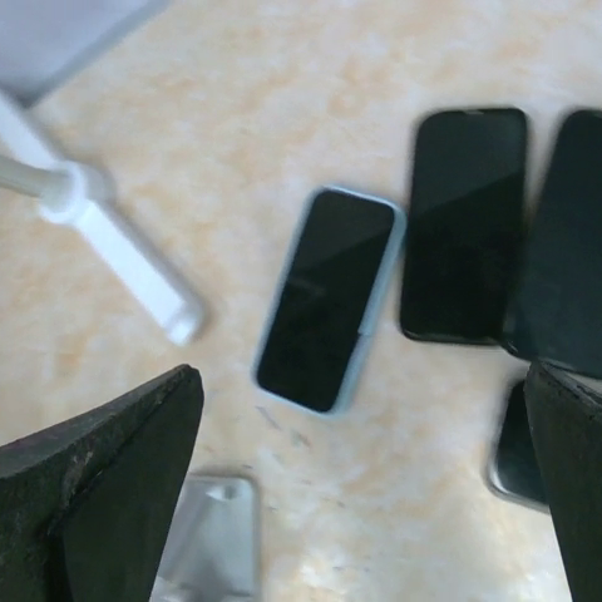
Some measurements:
[request] what's the side-to-side gap from the fingers to the phone at pixel (x=468, y=176)
(Unit: mm) Use signs: + is right.
[reply] 62
[request] In gripper-forward terms, how far away is the phone at pixel (x=468, y=176) from the tips? (Unit: mm)
[reply] 201
